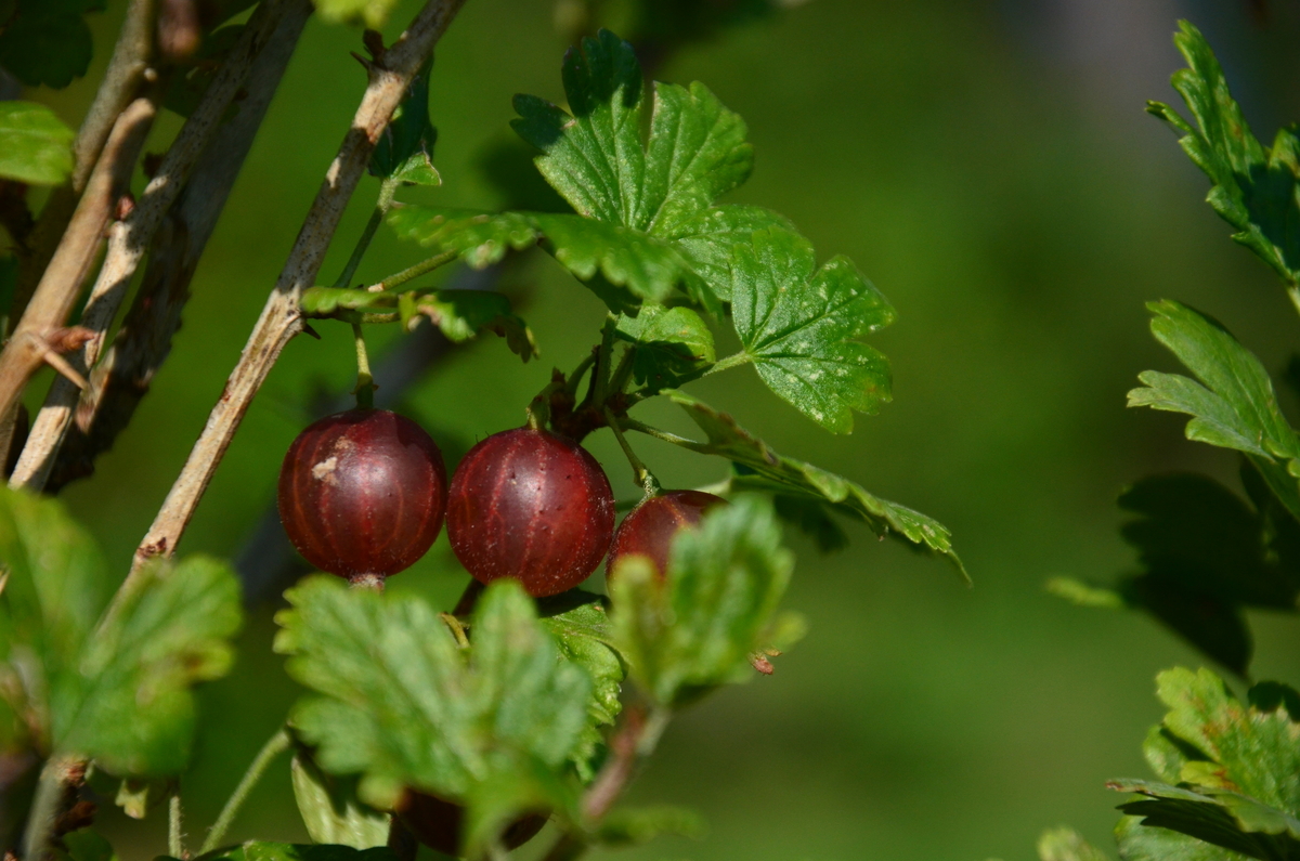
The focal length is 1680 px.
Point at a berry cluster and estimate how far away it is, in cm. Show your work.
Location: (486, 506)
Opposite edges: (280, 483), (697, 522)
Span in the image = sqrt((697 - 280)**2 + (522 - 483)**2) = 419 px
True span ~ 4.1 cm
Distance = focal length * true span / span in the image = 1680 * 4.1 / 419 = 16.4 cm
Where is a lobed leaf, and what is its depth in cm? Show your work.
Location: (429, 691)
Opposite edges: (275, 649), (587, 719)
Span in the image = sqrt((587 - 275)**2 + (719 - 649)**2) = 320 px
True span ~ 2.5 cm
Distance = focal length * true span / span in the image = 1680 * 2.5 / 320 = 13.1 cm
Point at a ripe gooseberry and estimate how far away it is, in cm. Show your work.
Location: (363, 493)
Opposite edges: (311, 562), (415, 422)
Span in the image = sqrt((415 - 311)**2 + (562 - 422)**2) = 174 px
True span ~ 1.7 cm
Distance = focal length * true span / span in the image = 1680 * 1.7 / 174 = 16.4 cm
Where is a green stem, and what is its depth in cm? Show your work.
Location: (369, 231)
Opposite edges: (340, 286), (394, 180)
Span in the image = sqrt((394 - 340)**2 + (286 - 180)**2) = 119 px
True span ~ 1.2 cm
Distance = focal length * true span / span in the image = 1680 * 1.2 / 119 = 16.9 cm
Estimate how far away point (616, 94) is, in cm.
18.2
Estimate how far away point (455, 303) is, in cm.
15.0
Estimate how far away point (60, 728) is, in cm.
12.7
